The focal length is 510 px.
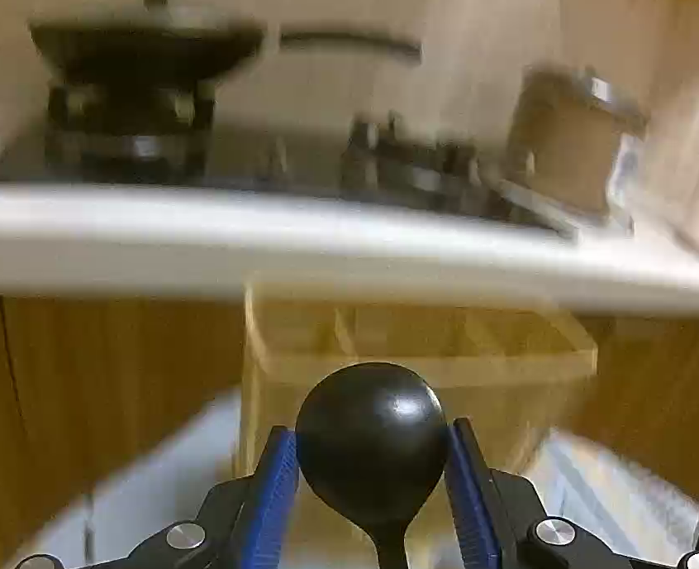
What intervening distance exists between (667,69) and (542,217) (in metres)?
0.897

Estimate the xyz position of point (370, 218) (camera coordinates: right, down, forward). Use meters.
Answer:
(0.020, -0.064, 0.494)

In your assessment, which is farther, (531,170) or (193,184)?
(531,170)

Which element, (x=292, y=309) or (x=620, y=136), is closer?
(x=292, y=309)

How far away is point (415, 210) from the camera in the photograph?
1.828 ft

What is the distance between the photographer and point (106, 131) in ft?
1.753

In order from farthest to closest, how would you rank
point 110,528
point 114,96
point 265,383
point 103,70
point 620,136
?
1. point 620,136
2. point 114,96
3. point 103,70
4. point 110,528
5. point 265,383

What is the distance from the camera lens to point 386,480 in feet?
0.369

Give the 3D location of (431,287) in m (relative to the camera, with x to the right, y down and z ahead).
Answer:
(0.077, 0.002, 0.473)

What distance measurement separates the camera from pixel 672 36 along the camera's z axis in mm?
1106

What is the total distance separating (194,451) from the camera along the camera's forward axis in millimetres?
324

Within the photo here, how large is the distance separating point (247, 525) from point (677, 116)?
1.478 meters

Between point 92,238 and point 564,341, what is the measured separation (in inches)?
12.85

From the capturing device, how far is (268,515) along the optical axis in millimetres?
91

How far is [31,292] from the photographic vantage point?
0.348 meters

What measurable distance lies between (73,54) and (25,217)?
240 mm

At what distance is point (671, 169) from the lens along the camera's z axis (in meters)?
1.164

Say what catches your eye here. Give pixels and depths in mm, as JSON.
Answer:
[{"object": "white kitchen counter", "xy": [208, 244], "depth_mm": 374}, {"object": "black spoon", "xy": [373, 459], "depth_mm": 113}, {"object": "beige utensil holder", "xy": [455, 345], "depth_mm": 308}, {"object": "cooker", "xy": [570, 136], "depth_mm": 803}, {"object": "wok", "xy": [144, 47], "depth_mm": 458}]
